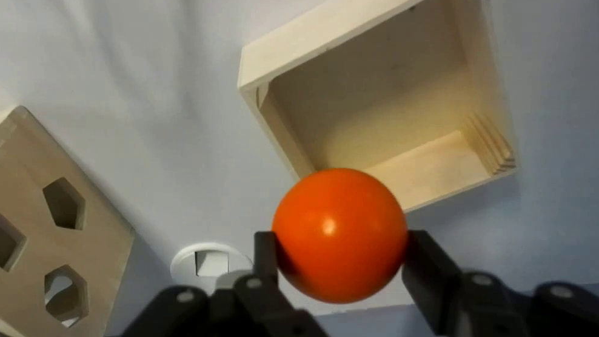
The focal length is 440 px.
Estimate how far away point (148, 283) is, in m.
0.438
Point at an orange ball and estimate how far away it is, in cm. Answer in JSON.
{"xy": [337, 226], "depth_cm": 15.1}
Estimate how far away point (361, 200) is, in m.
0.154
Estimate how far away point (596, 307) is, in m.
0.110
